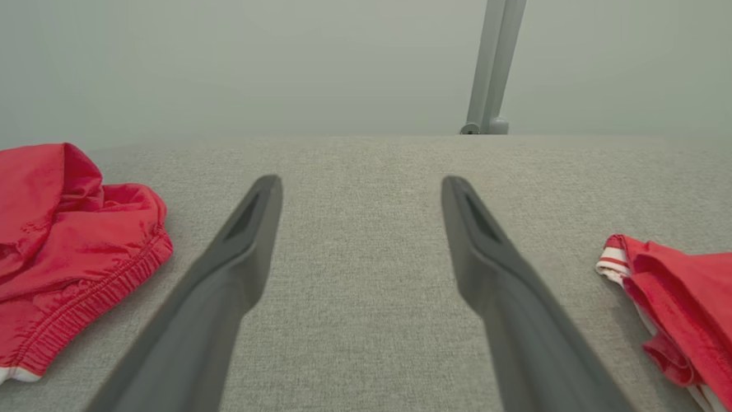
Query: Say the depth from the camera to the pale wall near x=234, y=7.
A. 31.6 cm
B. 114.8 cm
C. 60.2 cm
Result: C
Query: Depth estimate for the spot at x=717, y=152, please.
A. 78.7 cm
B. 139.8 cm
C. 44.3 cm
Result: C
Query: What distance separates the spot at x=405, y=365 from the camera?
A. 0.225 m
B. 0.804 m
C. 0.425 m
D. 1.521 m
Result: A
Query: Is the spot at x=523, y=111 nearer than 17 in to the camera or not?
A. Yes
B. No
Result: B
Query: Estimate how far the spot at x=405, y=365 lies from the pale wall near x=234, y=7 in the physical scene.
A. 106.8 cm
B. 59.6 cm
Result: B
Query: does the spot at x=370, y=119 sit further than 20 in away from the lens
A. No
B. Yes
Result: B
